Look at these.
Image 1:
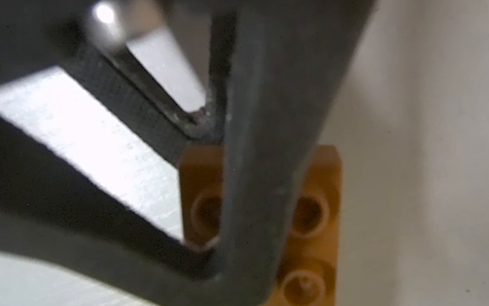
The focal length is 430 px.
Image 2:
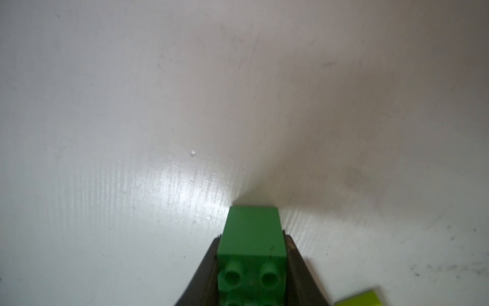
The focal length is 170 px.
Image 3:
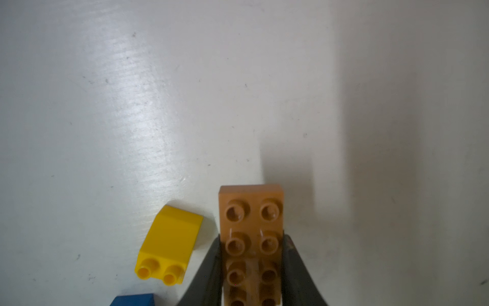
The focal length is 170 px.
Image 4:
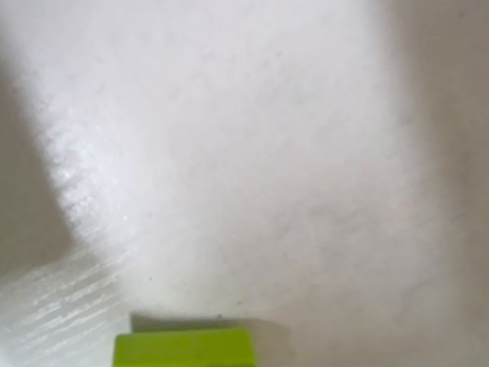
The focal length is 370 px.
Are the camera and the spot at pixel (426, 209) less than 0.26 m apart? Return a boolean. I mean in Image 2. True
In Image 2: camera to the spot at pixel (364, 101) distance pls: 0.11 m or so.
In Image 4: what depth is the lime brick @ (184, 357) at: I'd estimate 0.08 m.
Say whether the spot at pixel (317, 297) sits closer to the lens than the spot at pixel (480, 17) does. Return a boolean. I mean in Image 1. True
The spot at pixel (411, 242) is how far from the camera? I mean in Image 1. I'd estimate 0.15 m.
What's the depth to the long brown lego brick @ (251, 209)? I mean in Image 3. Depth: 0.09 m.
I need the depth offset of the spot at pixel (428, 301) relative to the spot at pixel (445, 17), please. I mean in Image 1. Roughly 0.04 m farther from the camera.
